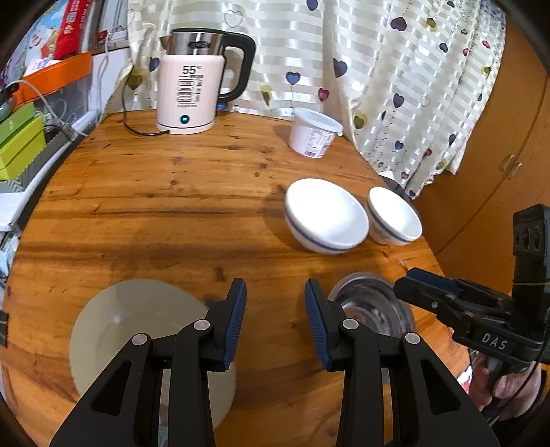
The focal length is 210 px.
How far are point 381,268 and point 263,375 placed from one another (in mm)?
232

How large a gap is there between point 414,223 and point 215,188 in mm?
336

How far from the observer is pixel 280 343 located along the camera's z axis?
7.50 inches

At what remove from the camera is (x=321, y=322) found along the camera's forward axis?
81 millimetres

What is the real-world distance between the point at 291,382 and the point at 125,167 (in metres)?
0.39

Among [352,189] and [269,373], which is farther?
[352,189]

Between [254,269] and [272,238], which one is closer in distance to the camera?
[254,269]

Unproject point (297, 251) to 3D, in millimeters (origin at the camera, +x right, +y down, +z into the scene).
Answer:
(31, 27, 272)

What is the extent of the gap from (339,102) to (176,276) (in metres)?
0.66

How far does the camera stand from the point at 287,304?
0.22 meters

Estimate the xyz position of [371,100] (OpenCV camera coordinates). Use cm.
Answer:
(34.2, -44.8, 57.4)

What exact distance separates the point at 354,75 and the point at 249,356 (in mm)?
688

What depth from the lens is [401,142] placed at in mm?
794

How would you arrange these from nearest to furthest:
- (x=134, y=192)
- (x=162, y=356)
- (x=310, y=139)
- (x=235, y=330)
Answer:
(x=162, y=356), (x=235, y=330), (x=134, y=192), (x=310, y=139)

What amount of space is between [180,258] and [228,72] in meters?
0.46

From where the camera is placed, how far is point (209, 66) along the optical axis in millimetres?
305

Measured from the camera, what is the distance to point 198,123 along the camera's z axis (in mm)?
393

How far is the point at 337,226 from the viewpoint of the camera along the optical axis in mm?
284

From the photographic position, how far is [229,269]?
229mm

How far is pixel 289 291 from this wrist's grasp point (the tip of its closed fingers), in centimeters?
10.9

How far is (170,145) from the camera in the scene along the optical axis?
0.36 m

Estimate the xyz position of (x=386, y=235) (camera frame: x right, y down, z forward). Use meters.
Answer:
(0.167, 0.008, 0.280)

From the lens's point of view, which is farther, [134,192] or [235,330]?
[134,192]

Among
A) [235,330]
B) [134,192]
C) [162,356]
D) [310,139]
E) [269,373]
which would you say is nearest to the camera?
[162,356]

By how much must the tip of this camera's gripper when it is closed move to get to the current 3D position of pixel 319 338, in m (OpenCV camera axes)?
(0.019, 0.009, -0.054)

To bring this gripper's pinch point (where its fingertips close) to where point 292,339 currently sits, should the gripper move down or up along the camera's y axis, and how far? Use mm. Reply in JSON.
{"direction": "down", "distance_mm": 77}

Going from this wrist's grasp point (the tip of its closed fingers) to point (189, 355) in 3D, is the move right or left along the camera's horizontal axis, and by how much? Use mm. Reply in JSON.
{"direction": "left", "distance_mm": 29}
